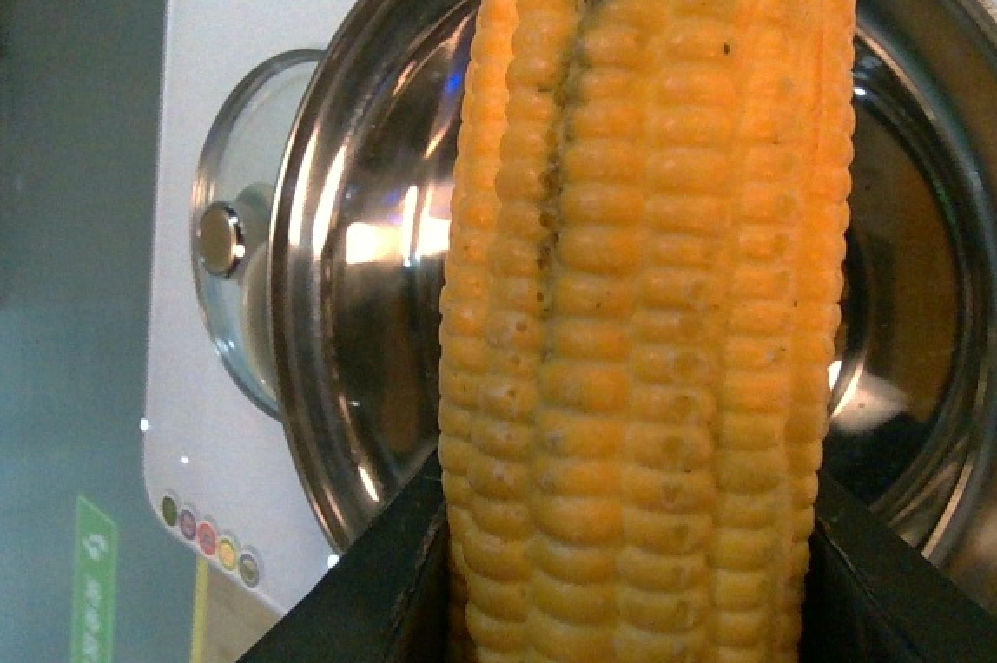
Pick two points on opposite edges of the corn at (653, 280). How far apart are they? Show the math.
Actual span ≈ 4.2 cm
Edges: (447, 270), (839, 290)
Span in the image = sqrt((839 - 447)^2 + (290 - 270)^2) = 393 px
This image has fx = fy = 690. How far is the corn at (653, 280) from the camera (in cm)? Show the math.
Distance = focal length * actual span / span in the image = 690 * 4.2 / 393 = 7.4 cm
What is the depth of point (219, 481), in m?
0.531
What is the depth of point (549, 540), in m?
0.069
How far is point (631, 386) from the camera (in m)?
0.068
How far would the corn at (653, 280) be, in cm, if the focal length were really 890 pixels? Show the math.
Distance = focal length * actual span / span in the image = 890 * 4.2 / 393 = 9.5 cm
